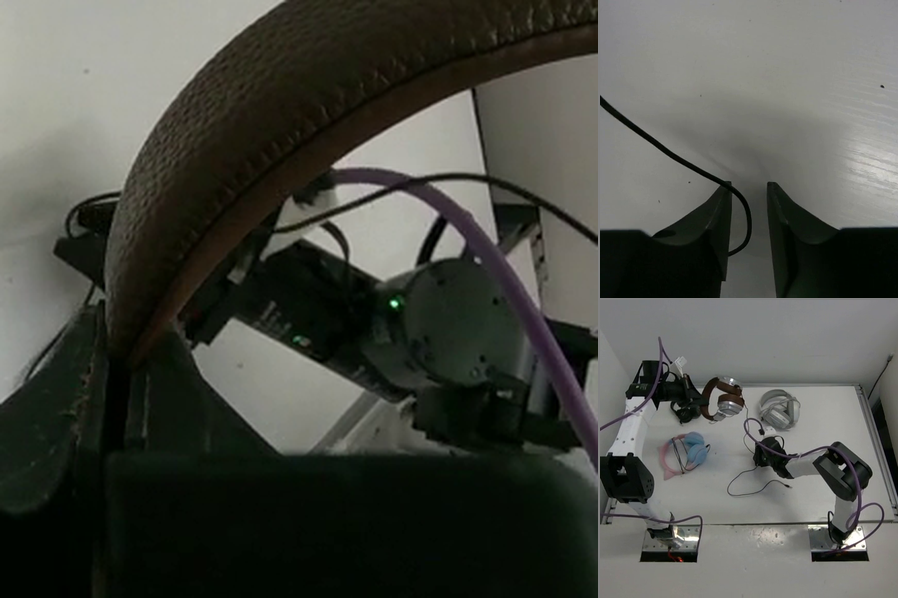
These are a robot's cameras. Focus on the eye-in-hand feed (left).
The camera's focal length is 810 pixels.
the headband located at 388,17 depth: 4 inches
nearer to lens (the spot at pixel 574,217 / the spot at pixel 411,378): the spot at pixel 411,378
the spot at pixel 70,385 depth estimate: 4 inches
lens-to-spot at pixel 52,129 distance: 18 inches
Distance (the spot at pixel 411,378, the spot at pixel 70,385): 12 inches
